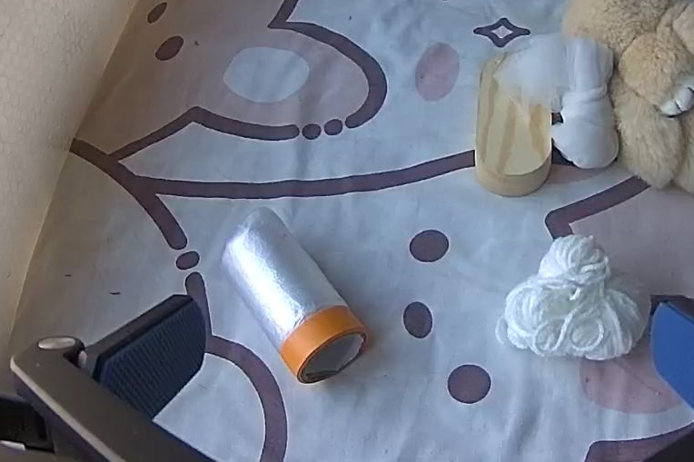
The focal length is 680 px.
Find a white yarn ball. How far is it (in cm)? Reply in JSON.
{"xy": [571, 304], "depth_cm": 30.2}
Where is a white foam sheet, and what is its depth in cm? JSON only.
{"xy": [4, 82], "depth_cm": 35.7}
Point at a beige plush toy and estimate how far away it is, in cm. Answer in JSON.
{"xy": [667, 82], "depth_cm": 35.3}
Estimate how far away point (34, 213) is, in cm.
40.4
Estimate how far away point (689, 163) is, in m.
0.360
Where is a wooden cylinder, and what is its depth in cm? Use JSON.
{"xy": [512, 132], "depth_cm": 38.6}
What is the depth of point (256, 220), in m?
0.347
